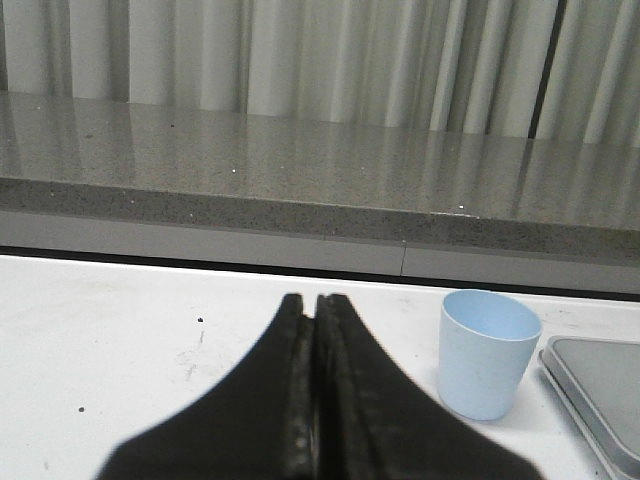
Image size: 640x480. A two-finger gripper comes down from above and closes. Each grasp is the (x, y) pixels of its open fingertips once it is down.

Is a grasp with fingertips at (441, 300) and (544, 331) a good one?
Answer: No

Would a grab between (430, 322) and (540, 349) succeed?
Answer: Yes

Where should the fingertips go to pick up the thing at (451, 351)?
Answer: [[428, 328], [544, 362]]

